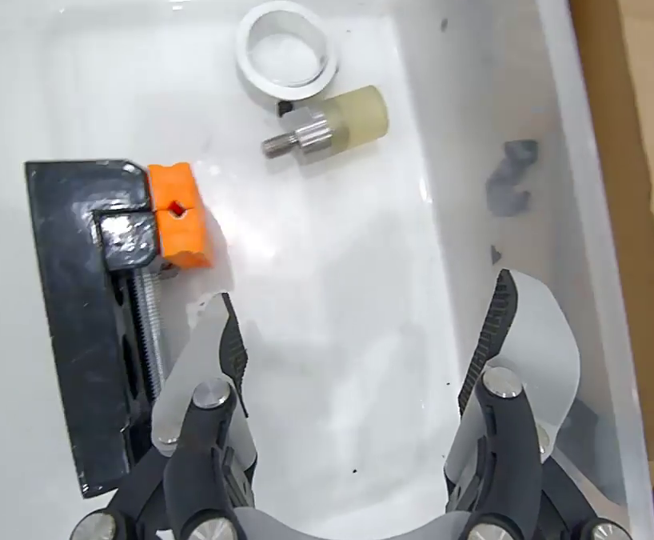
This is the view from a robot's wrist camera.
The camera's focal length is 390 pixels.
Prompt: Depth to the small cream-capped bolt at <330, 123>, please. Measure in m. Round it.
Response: ~0.18 meters.

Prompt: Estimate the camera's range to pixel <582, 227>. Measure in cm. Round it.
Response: ~11 centimeters.

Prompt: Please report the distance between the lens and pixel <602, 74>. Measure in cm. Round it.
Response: ~12 centimeters.

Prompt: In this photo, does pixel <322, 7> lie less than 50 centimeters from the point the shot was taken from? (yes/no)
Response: Yes.

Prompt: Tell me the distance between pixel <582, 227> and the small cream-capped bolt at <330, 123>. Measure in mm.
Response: ~117 millimeters.

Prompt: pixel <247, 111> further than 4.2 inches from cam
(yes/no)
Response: Yes.

